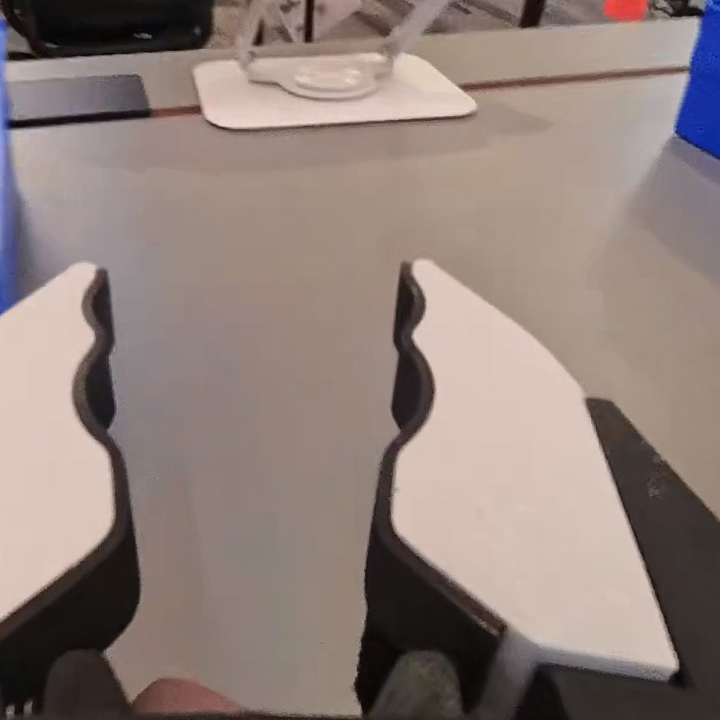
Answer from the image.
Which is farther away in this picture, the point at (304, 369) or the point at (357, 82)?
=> The point at (357, 82)
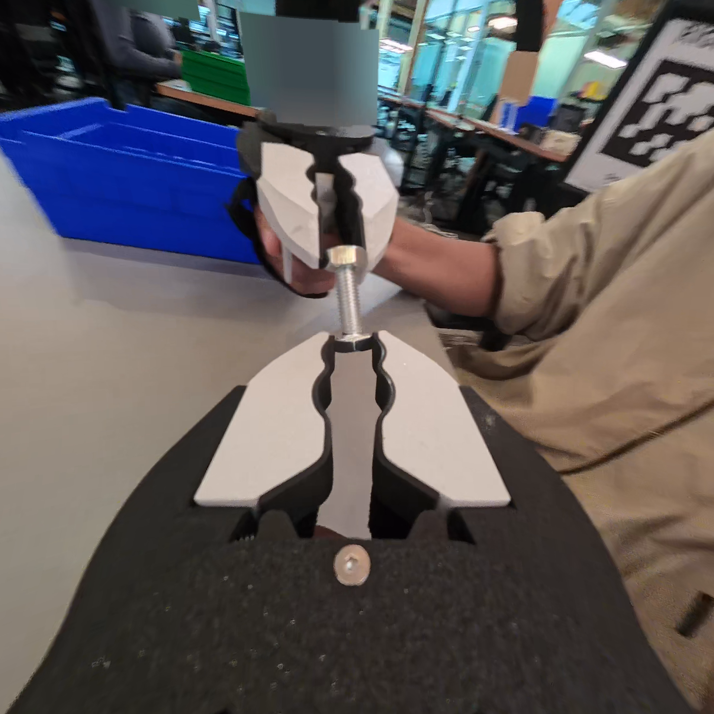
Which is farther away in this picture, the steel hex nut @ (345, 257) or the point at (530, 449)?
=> The steel hex nut @ (345, 257)
